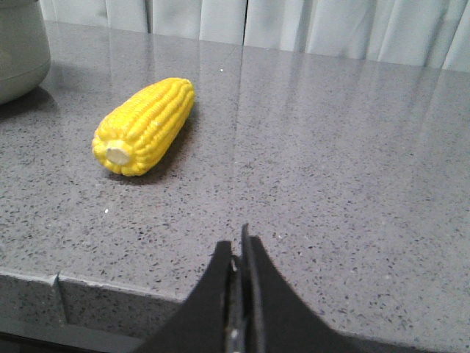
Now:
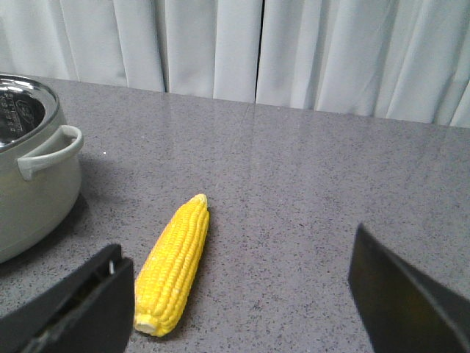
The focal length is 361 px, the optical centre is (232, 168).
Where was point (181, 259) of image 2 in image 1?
[162, 104]
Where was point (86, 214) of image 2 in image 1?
[53, 98]
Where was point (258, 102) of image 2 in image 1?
[246, 44]
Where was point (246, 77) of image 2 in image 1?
[234, 16]
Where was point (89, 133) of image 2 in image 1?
[63, 50]
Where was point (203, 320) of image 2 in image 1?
[187, 172]
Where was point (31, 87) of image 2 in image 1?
out of view
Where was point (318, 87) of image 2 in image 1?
[308, 27]
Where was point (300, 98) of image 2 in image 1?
[290, 41]
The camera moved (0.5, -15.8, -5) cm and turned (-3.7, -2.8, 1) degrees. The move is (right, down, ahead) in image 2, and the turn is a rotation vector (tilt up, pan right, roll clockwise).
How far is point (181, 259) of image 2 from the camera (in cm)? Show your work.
In image 1: (162, 104)
Lens distortion: small
Without the rotation = (162, 104) rotated by (3.7, 2.8, -1) degrees = (178, 81)
Disparity in y = 81 - 259 = -178 px
Pixels from centre = 81 - 168 = -87 px
Depth = (focal length · move down - pixels from centre · move ahead) / disparity = (361 · (-15.8) - (-87) · (-5)) / (-178) = (-5703.8 - 435) / (-178) = -6138.8 / (-178) = 34.5 cm
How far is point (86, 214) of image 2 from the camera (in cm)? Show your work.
In image 1: (53, 98)
Lens distortion: small
Without the rotation = (53, 98) rotated by (3.7, 2.8, -1) degrees = (71, 78)
Disparity in y = 78 - 214 = -136 px
Pixels from centre = 78 - 168 = -90 px
Depth = (focal length · move down - pixels from centre · move ahead) / disparity = (361 · (-15.8) - (-90) · (-5)) / (-136) = (-5703.8 - 450) / (-136) = -6153.8 / (-136) = 45.2 cm
